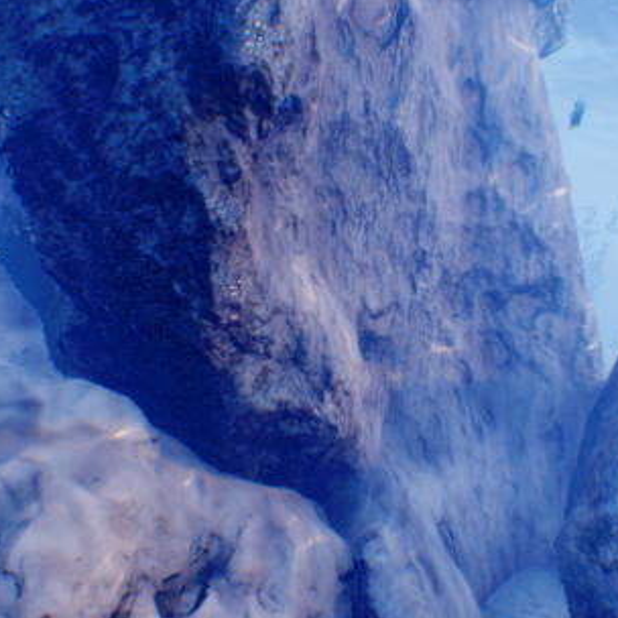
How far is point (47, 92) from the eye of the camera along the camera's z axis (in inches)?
198

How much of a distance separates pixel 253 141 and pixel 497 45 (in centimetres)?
616

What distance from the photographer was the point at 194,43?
14.3ft

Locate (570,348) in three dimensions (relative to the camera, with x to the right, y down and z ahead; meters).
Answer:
(3.83, 0.57, 9.11)

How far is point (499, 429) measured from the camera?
845 centimetres

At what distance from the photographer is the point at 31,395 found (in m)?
4.93

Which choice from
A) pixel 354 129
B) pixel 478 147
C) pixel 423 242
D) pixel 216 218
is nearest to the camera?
pixel 216 218

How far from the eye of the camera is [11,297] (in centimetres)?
795

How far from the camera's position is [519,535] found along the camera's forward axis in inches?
316

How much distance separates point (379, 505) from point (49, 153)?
419 centimetres

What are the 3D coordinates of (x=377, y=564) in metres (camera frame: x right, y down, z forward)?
(0.63, 2.24, 5.75)

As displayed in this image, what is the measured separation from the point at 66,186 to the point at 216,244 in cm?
134

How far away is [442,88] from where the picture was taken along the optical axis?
8.00m

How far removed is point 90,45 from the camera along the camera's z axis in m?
4.81

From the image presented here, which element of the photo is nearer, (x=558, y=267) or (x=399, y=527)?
(x=399, y=527)

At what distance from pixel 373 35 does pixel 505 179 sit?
10.4ft

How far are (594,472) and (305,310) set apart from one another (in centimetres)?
375

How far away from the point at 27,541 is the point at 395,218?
4.98 meters

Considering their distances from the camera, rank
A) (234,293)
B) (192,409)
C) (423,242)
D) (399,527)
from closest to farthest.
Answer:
(234,293) → (192,409) → (399,527) → (423,242)

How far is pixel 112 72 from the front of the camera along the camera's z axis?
4742 millimetres

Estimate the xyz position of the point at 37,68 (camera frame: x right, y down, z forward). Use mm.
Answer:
(-1970, -1788, 5024)

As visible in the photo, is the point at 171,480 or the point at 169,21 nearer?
the point at 169,21
